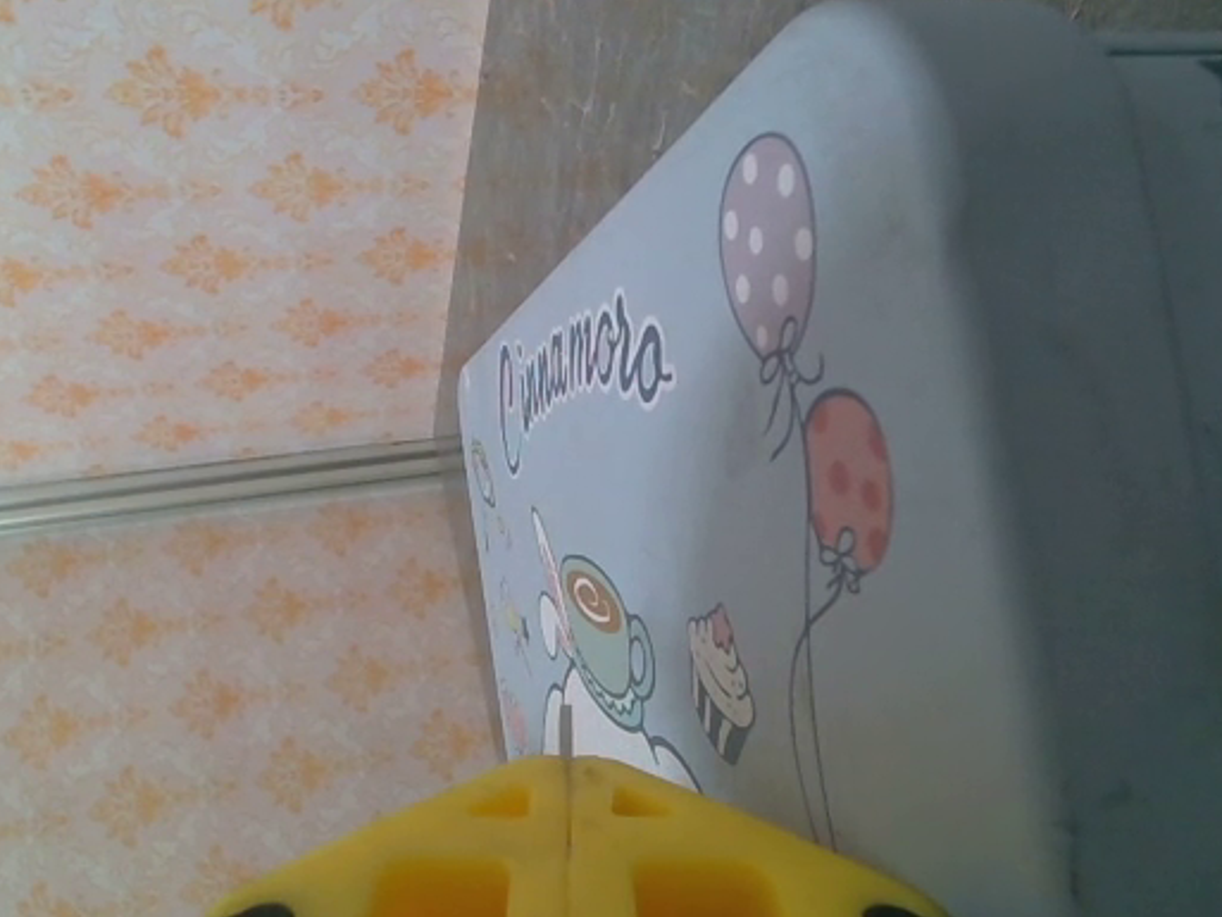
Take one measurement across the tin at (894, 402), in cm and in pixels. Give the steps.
True size ≈ 6.1 cm
Opposite edges: (894, 3), (894, 872)
Size in the image = 872 - 3 = 869 px
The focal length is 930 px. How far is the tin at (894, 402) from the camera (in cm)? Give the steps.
Distance = focal length × true size / size in the image = 930 × 6.1 / 869 = 6.5 cm
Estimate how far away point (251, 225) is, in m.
0.580
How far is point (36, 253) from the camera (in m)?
0.562
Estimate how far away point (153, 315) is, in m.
0.636
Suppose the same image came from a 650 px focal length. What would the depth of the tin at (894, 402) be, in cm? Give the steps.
Distance = focal length × true size / size in the image = 650 × 6.1 / 869 = 4.6 cm
